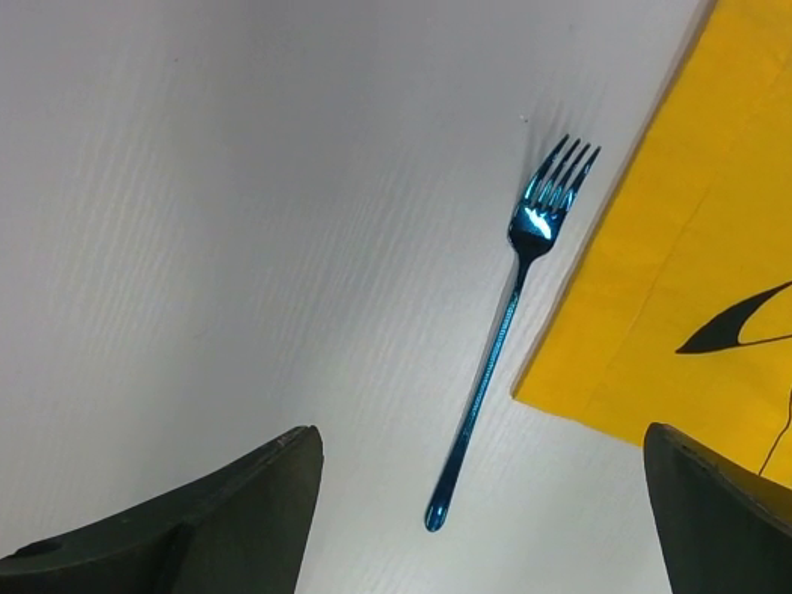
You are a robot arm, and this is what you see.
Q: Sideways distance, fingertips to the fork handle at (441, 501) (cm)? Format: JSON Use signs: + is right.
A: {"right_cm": -2.1}
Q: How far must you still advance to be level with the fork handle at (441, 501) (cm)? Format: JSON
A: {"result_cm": 6.7}
